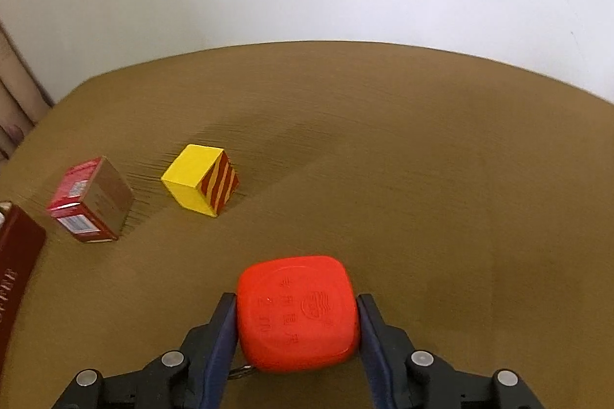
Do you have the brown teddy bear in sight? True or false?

False.

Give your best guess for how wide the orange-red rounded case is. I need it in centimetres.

4.1 centimeters.

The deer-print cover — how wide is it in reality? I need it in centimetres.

This image doesn't seem to have a deer-print cover in it.

